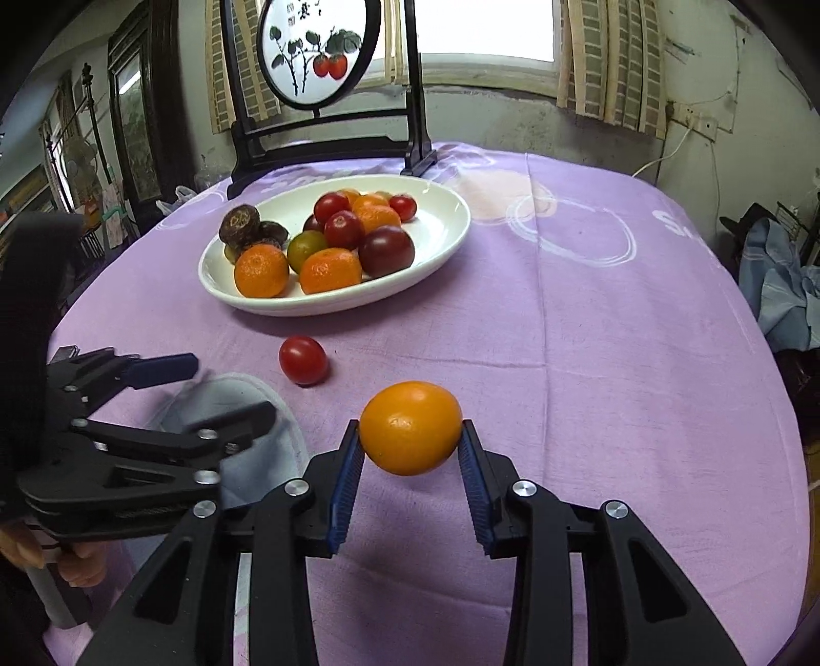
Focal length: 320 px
**Depth estimate for the shiny round red tomato at [334, 202], please.
a: 398 millimetres
b: 225 millimetres**
b

**I'd like the distance from the camera to the smaller red tomato at [303, 359].
a: 370 millimetres
b: 81 millimetres
c: 173 millimetres**
c

**Set the gripper width for the orange tomato at [411, 424]: how wide is it?
a: 36 millimetres
b: 8 millimetres
c: 4 millimetres
d: 17 millimetres**
a

